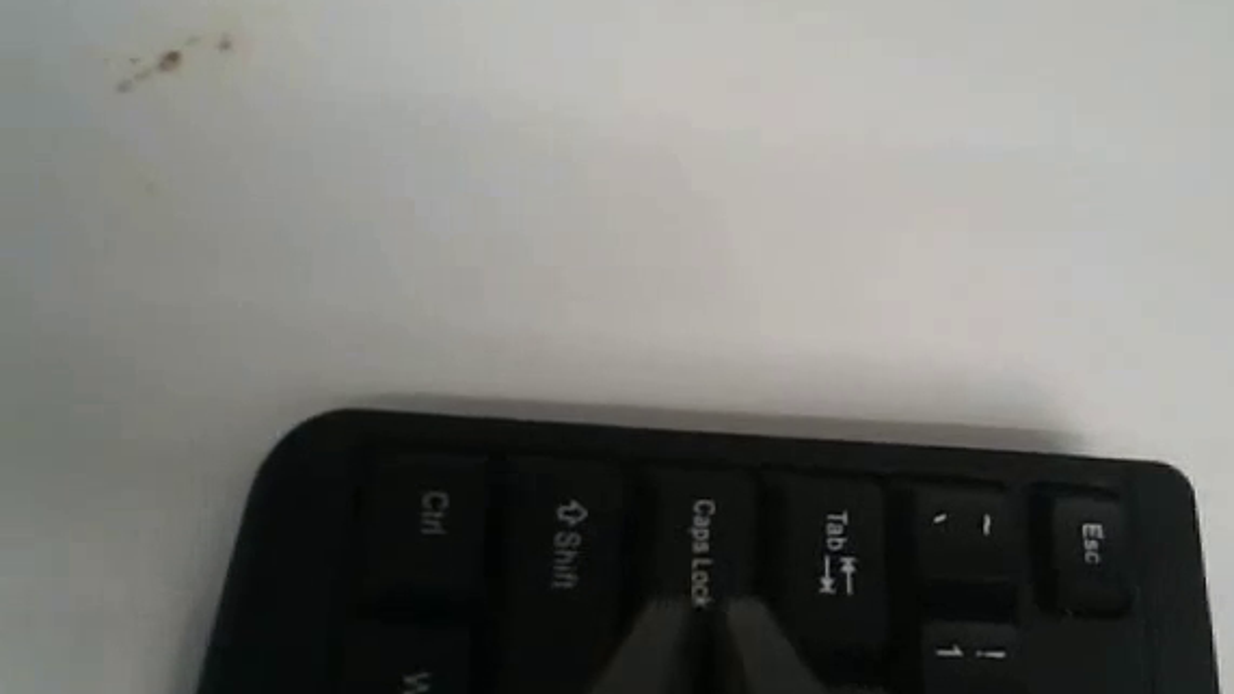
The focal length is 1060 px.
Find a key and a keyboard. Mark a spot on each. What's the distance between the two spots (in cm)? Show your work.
Key: at (833, 597), depth: about 14.8 cm
Keyboard: at (439, 580), depth: about 14.3 cm
Offset across the image: about 5.3 cm
Depth offset = 14.8 - 14.3 = 0.5 cm
Distance = sqrt(offset across the image^2 + depth offset^2) = sqrt(5.3^2 + 0.5^2) = 5.3 cm
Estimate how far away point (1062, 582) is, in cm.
15.3
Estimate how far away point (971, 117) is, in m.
0.201
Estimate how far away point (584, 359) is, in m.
0.175
